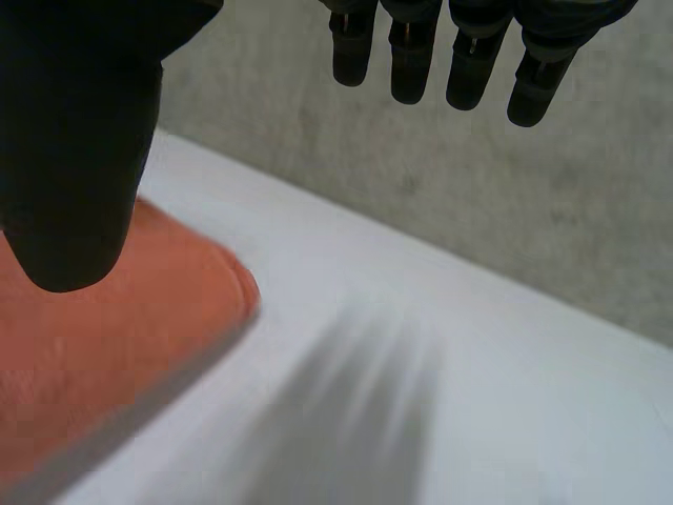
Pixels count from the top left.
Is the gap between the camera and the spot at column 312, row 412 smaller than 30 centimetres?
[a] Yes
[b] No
a

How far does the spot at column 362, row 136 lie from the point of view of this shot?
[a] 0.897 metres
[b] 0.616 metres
b

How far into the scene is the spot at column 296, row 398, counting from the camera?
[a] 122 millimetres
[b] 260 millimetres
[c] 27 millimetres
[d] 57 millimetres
b

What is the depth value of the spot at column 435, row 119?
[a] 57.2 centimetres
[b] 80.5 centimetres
a

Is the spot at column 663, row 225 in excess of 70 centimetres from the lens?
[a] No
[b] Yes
a

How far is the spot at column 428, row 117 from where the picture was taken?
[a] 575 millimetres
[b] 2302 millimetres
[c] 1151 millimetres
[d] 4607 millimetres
a

